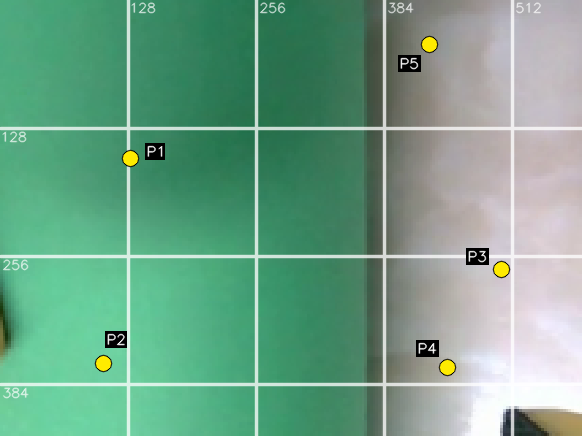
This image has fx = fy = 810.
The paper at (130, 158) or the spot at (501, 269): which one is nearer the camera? the paper at (130, 158)
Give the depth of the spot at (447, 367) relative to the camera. 15.5 centimetres
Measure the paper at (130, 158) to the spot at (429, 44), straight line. 5.8 centimetres
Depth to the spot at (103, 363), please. 12.4 centimetres
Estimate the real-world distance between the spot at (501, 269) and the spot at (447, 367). 2.2 centimetres
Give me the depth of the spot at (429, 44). 14.2 centimetres
